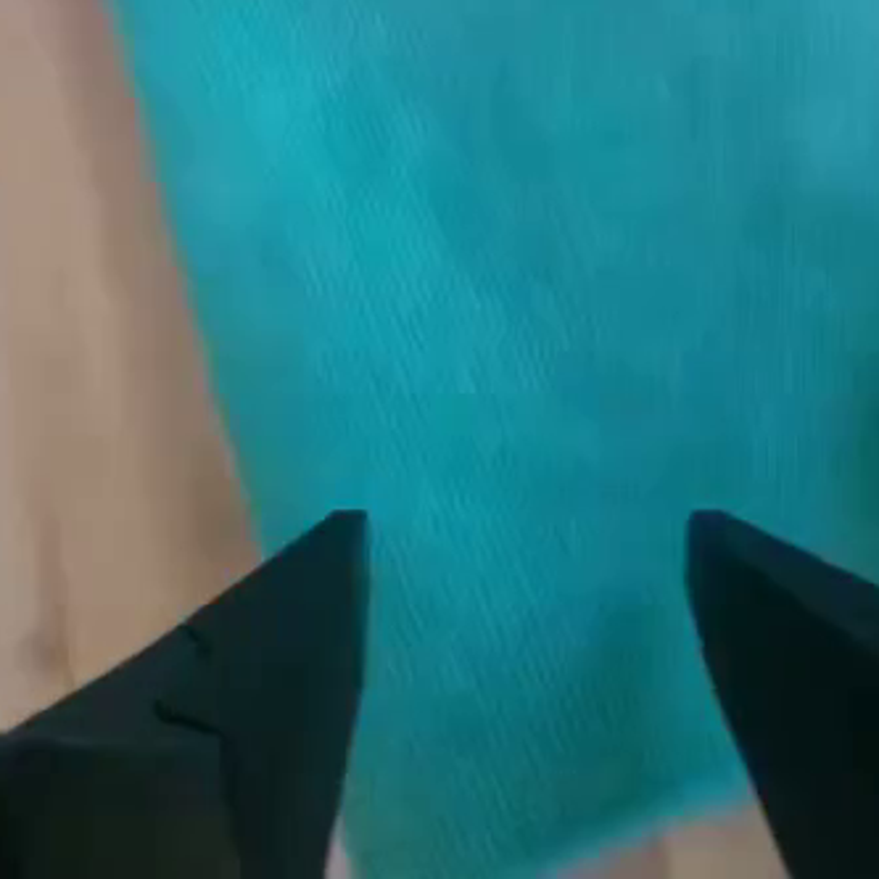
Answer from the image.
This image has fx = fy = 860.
Give me the in-plane correction for aiming the gripper at the teal-blue microfiber towel @ (774, 223).
Answer:
right by 3.6 cm and up by 3.5 cm
How far forward, along the gripper's axis, is the teal-blue microfiber towel @ (774, 223) from the tips of the jaws?
Answer:
around 3.4 cm
